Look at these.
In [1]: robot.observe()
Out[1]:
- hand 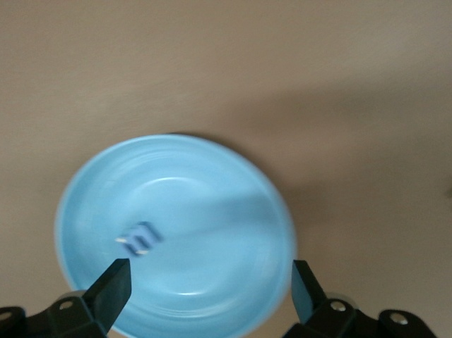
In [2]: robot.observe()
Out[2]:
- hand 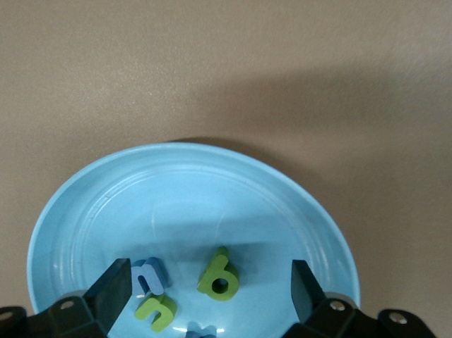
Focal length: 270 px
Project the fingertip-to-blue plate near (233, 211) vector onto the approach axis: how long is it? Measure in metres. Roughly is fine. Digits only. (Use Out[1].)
0.08
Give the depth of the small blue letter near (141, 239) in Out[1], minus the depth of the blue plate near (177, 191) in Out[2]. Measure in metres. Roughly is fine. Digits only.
0.07
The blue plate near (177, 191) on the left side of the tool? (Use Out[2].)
Yep.
